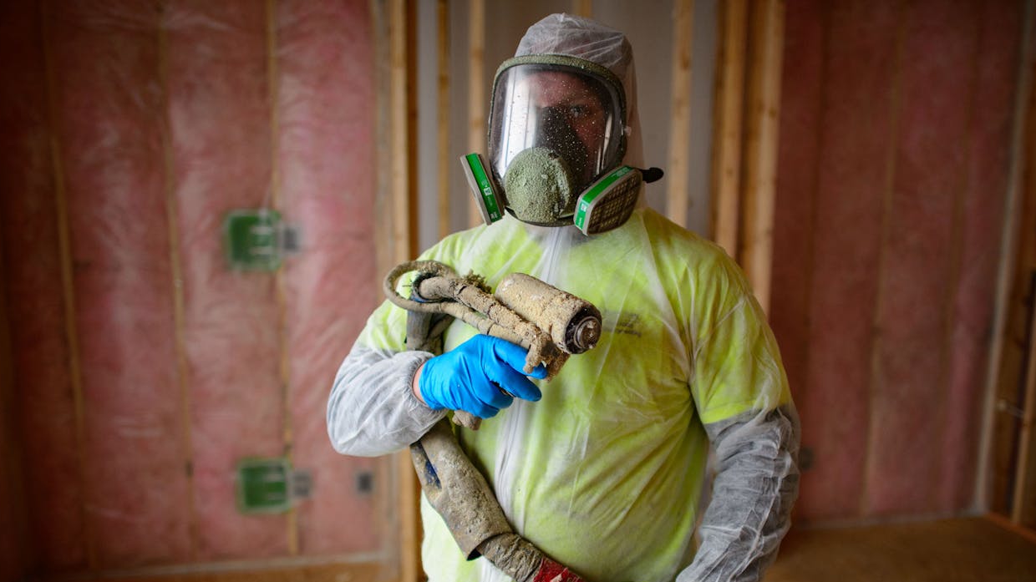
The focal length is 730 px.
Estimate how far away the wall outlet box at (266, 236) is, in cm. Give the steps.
Edges: (223, 239), (300, 239)
True size ≈ 30.0 cm
Size in the image = 300 - 223 = 77 px
Distance from the camera = focal length · true size / size in the image = 730 · 30.0 / 77 = 284.4 cm
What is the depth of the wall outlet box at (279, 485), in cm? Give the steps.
Edges: (235, 485), (312, 485)
True size ≈ 31.9 cm
Size in the image = 312 - 235 = 77 px
Distance from the camera = focal length · true size / size in the image = 730 · 31.9 / 77 = 302.4 cm
